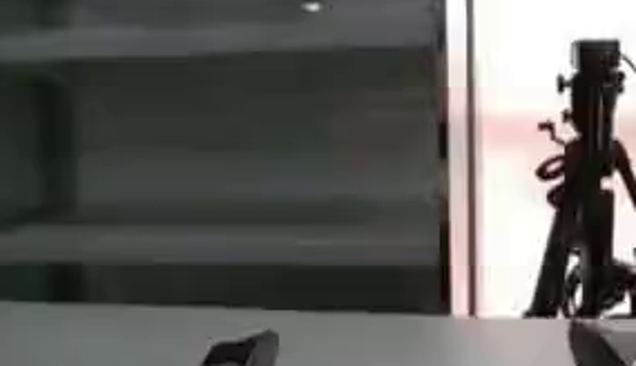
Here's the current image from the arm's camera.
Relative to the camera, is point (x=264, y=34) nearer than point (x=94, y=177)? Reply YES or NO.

YES

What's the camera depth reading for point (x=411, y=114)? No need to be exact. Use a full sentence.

Seen from the camera, point (x=411, y=114) lies at a depth of 155 centimeters.

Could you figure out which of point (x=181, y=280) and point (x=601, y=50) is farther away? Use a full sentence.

Between point (x=181, y=280) and point (x=601, y=50), the more distant from the lens is point (x=181, y=280).

